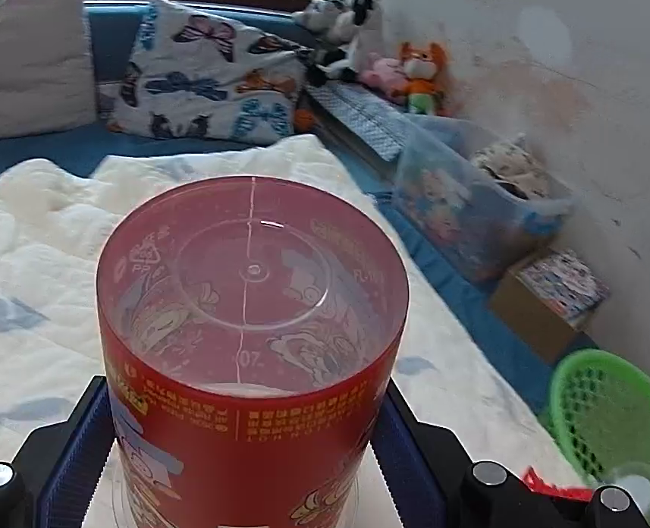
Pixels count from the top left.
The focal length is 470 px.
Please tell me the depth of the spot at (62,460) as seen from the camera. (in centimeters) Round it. 7 cm
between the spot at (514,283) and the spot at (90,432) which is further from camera the spot at (514,283)
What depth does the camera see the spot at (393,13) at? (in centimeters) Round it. 152 cm
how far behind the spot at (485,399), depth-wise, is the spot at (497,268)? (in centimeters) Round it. 68 cm
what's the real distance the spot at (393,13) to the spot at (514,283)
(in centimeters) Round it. 110 cm
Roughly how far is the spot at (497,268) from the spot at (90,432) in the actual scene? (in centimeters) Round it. 106 cm
